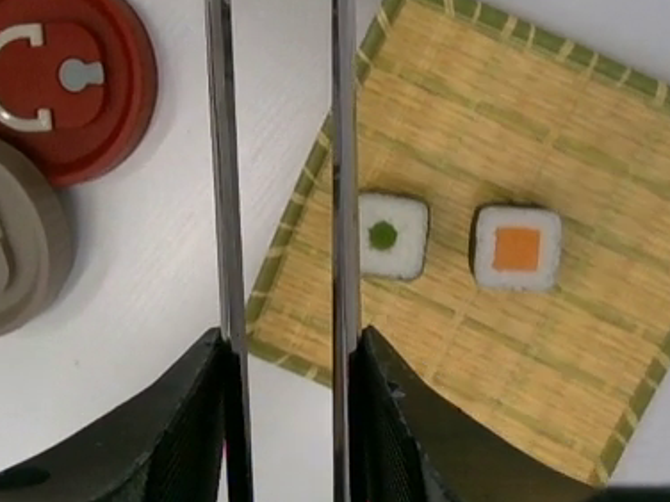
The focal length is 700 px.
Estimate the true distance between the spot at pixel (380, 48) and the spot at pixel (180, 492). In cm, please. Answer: Roughly 29.0 centimetres
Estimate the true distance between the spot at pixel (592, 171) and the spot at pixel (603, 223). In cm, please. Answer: Roughly 2.7 centimetres
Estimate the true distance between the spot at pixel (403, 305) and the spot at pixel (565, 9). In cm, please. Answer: Roughly 16.9 centimetres
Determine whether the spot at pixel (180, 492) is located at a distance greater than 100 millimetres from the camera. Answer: Nope
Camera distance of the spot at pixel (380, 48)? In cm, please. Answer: Roughly 34.2 centimetres
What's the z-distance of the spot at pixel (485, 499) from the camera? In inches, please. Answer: Roughly 2.6 inches
